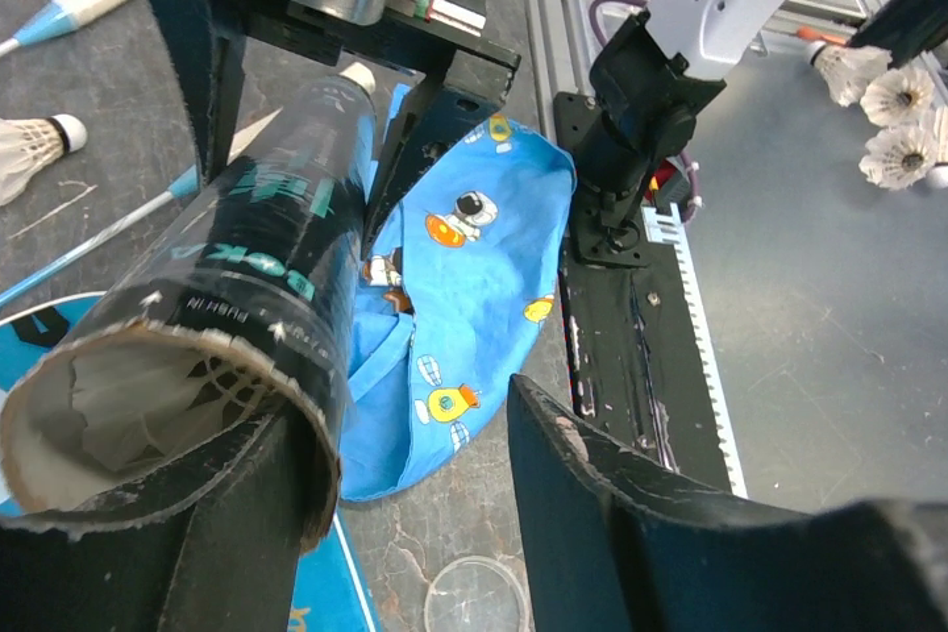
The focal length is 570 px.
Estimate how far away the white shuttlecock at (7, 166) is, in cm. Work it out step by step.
Actual size ~ 5.5 cm
Edge pixels: (6, 203), (9, 121)
Size in pixels = sqrt((9 - 6)**2 + (203 - 121)**2) = 82 px
Distance = focal length * actual size / size in pixels = 570 * 5.5 / 82 = 38.2 cm
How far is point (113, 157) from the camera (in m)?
0.437
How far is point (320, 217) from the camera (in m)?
0.180
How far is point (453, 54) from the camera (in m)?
0.176
